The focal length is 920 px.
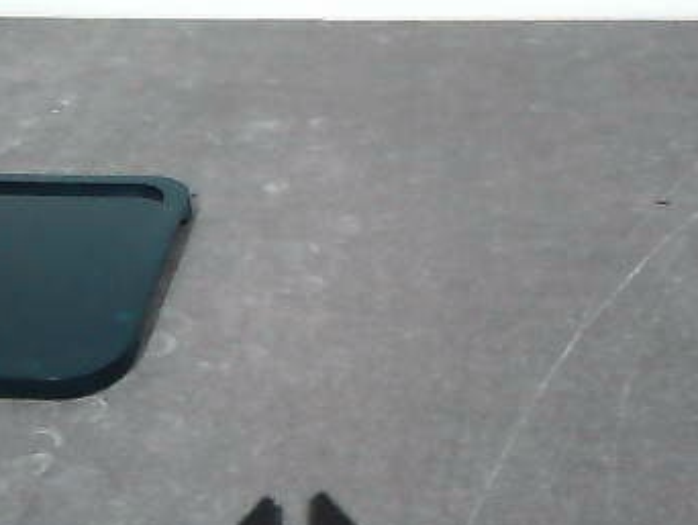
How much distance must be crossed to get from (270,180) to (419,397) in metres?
0.182

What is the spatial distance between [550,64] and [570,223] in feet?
0.717

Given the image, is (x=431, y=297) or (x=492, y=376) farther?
(x=431, y=297)

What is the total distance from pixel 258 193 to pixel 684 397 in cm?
22.3

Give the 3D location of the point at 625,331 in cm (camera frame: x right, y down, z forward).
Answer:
(10.6, 2.7, 36.0)

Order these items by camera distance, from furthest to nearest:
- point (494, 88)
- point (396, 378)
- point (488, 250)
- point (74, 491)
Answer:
1. point (494, 88)
2. point (488, 250)
3. point (396, 378)
4. point (74, 491)

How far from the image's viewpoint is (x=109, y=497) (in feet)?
0.916

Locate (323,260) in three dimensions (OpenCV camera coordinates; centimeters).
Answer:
(-1.1, -0.1, 40.4)

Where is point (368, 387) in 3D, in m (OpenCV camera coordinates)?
(0.007, 0.045, 0.328)

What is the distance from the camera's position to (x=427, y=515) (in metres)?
0.276

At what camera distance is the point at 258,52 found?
2.092ft

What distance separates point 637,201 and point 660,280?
72 mm

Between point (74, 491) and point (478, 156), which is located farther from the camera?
point (478, 156)

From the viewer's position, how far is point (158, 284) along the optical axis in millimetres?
380

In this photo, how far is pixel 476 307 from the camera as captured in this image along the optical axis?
37.4cm

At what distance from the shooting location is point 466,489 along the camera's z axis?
28.6cm

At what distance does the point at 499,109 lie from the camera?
55.3 centimetres

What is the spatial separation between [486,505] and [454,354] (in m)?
0.076

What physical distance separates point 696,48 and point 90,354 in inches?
19.21

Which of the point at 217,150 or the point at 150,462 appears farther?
the point at 217,150

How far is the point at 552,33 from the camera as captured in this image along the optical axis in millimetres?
671

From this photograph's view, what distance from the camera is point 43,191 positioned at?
0.448m

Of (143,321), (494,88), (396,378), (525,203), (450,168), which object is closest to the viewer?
(396,378)
